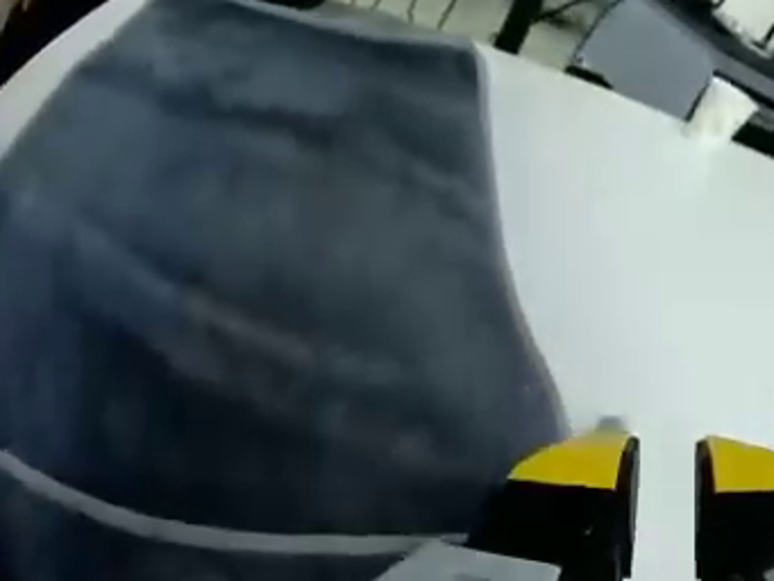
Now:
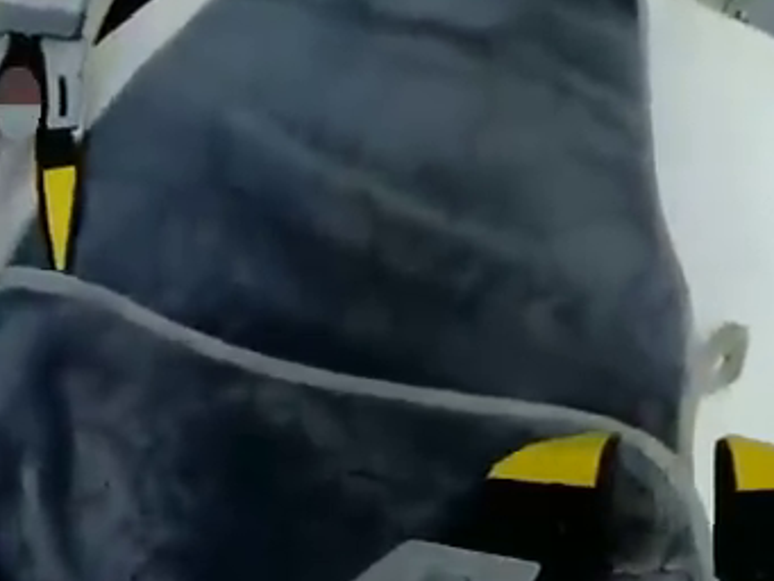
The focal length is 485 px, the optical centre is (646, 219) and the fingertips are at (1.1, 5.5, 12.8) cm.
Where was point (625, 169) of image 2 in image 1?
[476, 265]
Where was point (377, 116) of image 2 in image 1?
[222, 227]
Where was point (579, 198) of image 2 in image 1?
[433, 304]
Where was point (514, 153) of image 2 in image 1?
[361, 260]
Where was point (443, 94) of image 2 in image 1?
[287, 195]
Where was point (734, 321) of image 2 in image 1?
[609, 414]
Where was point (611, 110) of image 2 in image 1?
[457, 200]
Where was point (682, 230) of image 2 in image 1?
[540, 324]
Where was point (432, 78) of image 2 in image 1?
[275, 176]
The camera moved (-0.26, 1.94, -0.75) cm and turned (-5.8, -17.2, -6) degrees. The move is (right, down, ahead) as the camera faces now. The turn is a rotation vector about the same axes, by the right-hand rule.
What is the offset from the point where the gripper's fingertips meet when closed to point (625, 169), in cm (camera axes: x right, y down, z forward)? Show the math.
In image 1: (476, 265)
Lens distortion: small
Corrected for the turn = (476, 265) rotated by (5.8, 17.2, 6) degrees = (627, 205)
Parallax in y = 205 - 169 = 36 px
Pixels from centre = 205 - 219 = -14 px
Depth = (focal length · move down - pixels from centre · move ahead) / parallax = (485 · 1.94 - (-14) · (-0.75)) / 36 = (940.9 - 10.5) / 36 = 930.4 / 36 = 25.8 cm
Right of the camera = (x - centre x) · depth / focal length = (625 - 646) · 25.8 / 485 = -1.1 cm
Down from the camera = (y - centre y) · depth / focal length = (169 - 219) · 25.8 / 485 = -2.7 cm
From the fingertips = (right, down, depth) - fingertips = (-1.1, -2.7, 25.8) - (1.1, 5.5, 12.8) = (-2.2, -8.2, 13.0) cm
Between the fingers? no
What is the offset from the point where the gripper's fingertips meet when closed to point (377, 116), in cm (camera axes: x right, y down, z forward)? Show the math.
In image 1: (222, 227)
Lens distortion: too large to triangulate
Depth ≈ 21.1 cm
Right of the camera ≈ -13.4 cm
Down from the camera ≈ -5.1 cm
From the fingertips = (right, down, depth) - fingertips = (-13.4, -5.1, 21.1) - (1.1, 5.5, 12.8) = (-14.5, -10.6, 8.3) cm
Between the fingers? no
